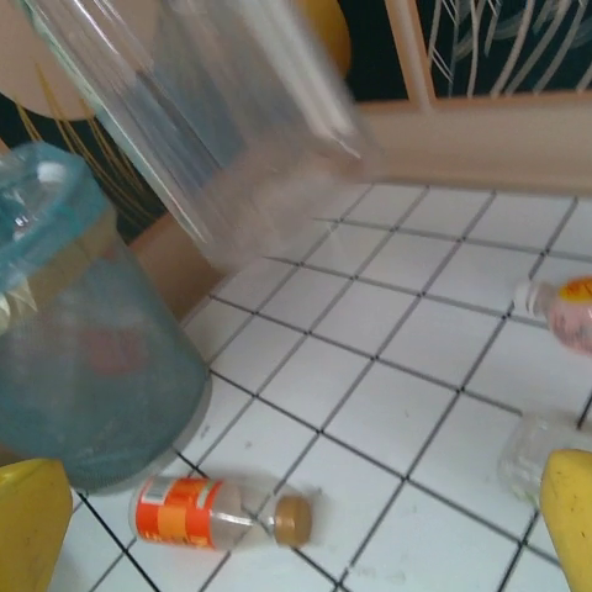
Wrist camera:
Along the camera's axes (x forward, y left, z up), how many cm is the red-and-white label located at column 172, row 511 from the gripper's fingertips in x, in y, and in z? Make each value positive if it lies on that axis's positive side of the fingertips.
(32.1, 10.3, -14.5)
